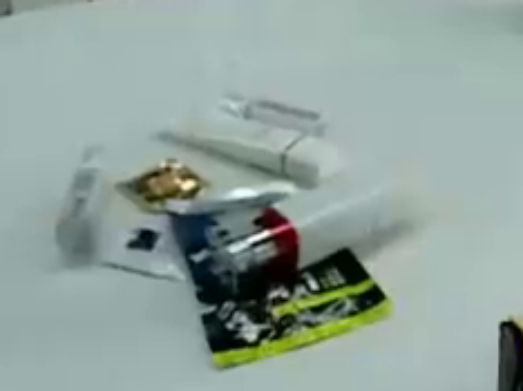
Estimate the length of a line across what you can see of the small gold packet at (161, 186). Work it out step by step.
True size ~ 5.9 cm
Edge pixels: (133, 200), (192, 172)
Apparent size = sqrt((192 - 133)**2 + (200 - 172)**2) = 65 px
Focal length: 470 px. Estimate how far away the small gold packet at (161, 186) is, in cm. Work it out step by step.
Depth = focal length * true size / apparent size = 470 * 5.9 / 65 = 42.7 cm
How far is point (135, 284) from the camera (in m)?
0.307
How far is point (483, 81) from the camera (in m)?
0.582
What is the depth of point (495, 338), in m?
0.240
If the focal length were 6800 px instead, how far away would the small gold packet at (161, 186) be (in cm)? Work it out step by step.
Depth = focal length * true size / apparent size = 6800 * 5.9 / 65 = 617.2 cm
